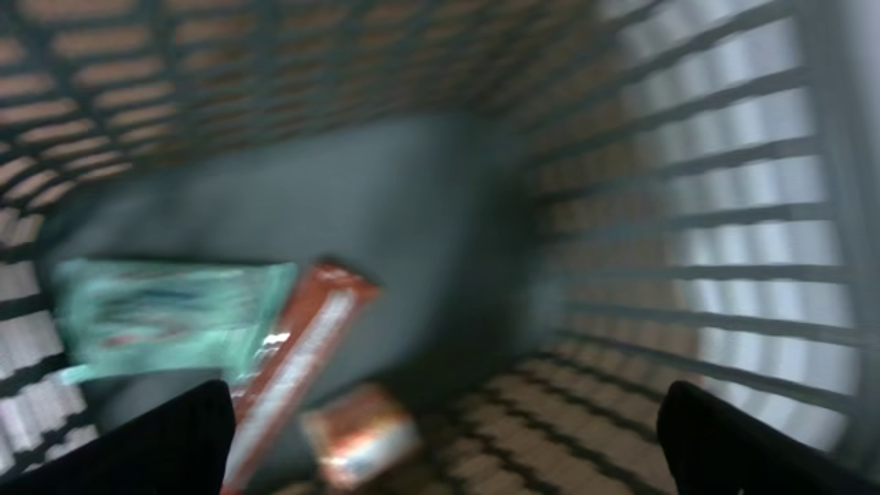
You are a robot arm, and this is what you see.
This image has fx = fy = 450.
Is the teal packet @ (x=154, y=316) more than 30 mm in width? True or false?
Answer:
true
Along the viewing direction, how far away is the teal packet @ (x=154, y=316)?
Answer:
299 mm
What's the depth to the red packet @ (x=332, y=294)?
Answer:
353 mm
